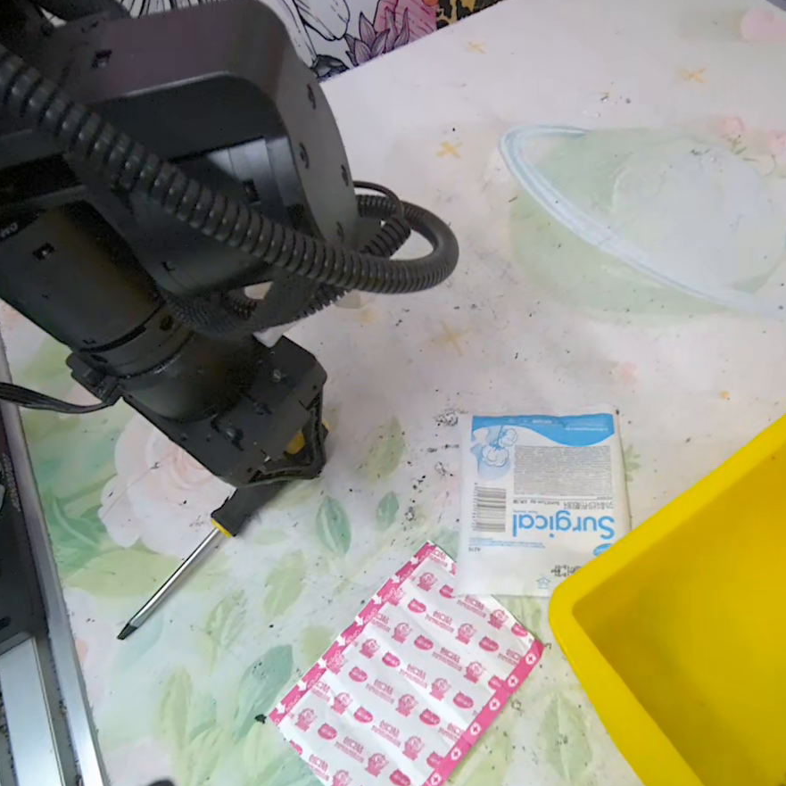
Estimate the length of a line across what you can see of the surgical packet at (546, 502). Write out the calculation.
Physical span ≈ 9.2 cm
Edge pixels: (462, 508), (626, 498)
Apparent span = √((626 − 462)² + (508 − 498)²) = 164 px
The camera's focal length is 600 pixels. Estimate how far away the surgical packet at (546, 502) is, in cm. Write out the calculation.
Depth = focal length × physical span ÷ apparent span = 600 × 9.2 ÷ 164 = 33.7 cm
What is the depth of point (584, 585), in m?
0.245
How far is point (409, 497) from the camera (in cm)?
35.4
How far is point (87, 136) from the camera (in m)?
0.130
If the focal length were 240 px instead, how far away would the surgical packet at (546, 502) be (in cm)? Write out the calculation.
Depth = focal length × physical span ÷ apparent span = 240 × 9.2 ÷ 164 = 13.5 cm
